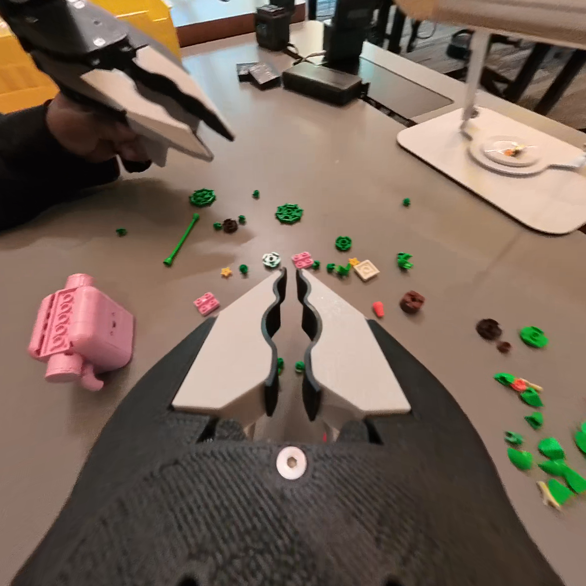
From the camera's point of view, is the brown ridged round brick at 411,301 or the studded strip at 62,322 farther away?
brown ridged round brick

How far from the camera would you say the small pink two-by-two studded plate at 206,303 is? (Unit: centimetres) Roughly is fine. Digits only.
21

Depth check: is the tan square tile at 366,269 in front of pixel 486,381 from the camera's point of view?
No

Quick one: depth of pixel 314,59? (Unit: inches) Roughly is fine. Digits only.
20

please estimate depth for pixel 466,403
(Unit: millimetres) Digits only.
165

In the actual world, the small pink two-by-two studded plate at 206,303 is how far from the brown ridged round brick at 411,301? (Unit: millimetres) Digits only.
169

